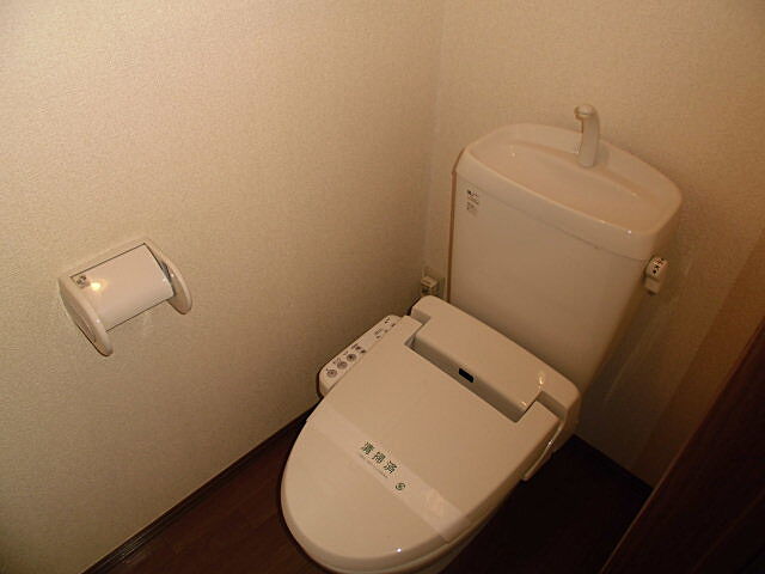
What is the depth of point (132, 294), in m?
0.904
